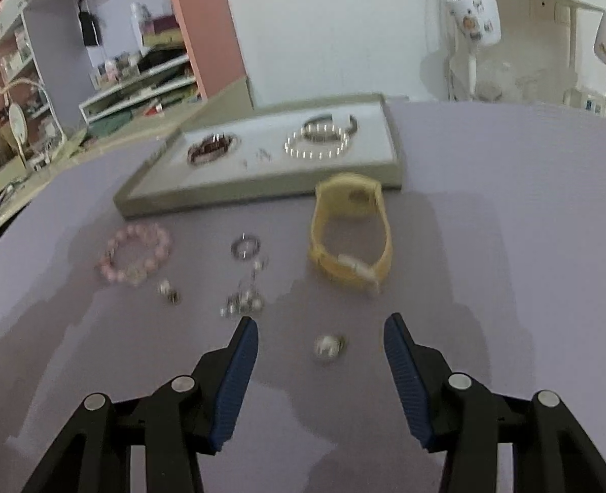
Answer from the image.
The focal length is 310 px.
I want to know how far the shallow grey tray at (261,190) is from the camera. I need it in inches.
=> 10.4 in
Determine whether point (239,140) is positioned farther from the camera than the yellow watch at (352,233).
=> yes
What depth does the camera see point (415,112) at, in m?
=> 0.359 m
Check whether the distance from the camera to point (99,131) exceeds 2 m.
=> no
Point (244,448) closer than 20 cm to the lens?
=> yes
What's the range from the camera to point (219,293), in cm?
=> 20.6 cm
